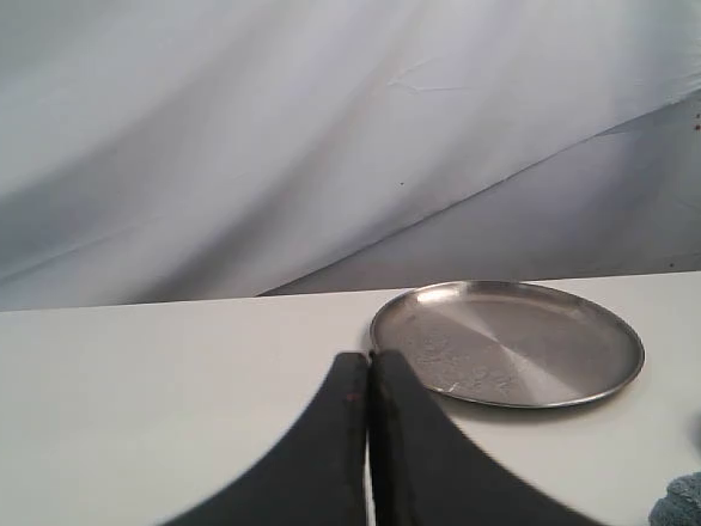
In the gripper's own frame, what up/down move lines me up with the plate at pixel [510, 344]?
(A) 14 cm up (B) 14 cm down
B
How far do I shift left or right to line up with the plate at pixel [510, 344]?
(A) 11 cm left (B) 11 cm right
B
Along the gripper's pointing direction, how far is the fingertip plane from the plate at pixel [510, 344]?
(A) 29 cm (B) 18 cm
A
